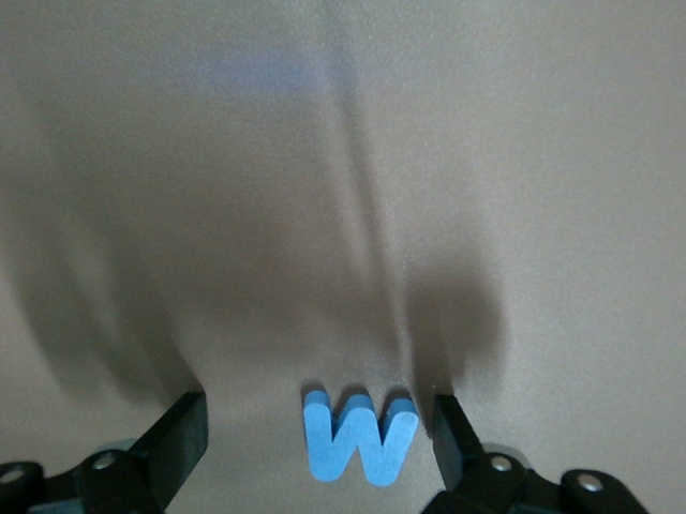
Give me the side offset to the small blue letter, measured from the fingertips. I need it in centimetres.
Answer:
right: 0.6 centimeters
